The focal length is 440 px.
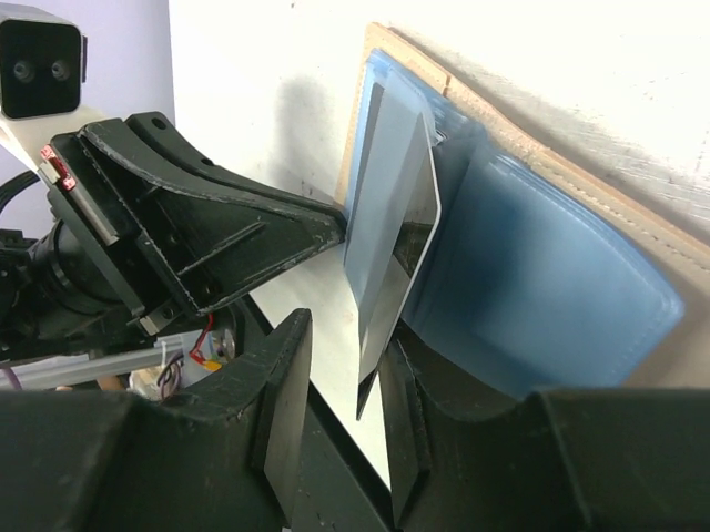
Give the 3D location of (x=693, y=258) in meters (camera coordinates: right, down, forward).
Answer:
(0.068, -0.001, 0.086)

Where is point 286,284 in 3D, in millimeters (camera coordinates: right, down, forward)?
(-45, 14, 300)

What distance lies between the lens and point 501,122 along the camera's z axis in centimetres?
12.4

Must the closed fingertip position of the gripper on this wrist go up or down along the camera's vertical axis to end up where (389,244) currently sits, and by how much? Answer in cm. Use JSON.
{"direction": "up", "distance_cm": 2.5}

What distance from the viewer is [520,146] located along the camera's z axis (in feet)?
0.395

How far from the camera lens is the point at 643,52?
3.70 inches

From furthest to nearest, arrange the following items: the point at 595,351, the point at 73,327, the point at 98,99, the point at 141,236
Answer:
the point at 98,99
the point at 73,327
the point at 141,236
the point at 595,351

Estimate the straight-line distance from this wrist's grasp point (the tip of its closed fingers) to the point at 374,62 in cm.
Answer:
10.1

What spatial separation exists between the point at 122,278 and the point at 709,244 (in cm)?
21.3

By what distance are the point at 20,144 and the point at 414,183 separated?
184 mm

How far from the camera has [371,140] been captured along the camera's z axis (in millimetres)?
174

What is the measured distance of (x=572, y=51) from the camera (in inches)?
4.23

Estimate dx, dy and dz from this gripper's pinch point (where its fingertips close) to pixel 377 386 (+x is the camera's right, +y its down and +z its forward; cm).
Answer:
(1.5, 4.0, 6.0)

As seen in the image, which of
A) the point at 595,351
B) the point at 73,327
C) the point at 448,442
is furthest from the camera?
the point at 73,327

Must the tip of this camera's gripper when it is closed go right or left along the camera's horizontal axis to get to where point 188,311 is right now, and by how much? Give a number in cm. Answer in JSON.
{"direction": "left", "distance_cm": 7.8}

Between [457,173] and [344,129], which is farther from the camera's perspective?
[344,129]

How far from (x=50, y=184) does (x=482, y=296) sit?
0.635 ft

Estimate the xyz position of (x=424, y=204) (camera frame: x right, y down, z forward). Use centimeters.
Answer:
(2.0, -1.7, 12.4)

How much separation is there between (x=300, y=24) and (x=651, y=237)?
216 millimetres

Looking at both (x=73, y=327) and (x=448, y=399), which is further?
(x=73, y=327)

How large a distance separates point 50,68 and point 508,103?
20.7cm

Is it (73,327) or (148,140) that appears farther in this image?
(73,327)

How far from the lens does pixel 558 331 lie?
0.106 metres

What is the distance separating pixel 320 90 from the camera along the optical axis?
22.7 cm

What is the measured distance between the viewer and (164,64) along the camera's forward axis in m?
0.632

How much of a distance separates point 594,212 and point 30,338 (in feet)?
1.010

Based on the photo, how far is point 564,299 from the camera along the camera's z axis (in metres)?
0.104
